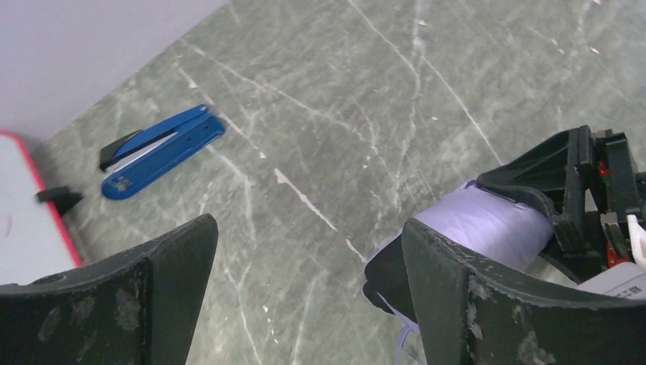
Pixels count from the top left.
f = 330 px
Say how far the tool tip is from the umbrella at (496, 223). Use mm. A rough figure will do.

154 millimeters

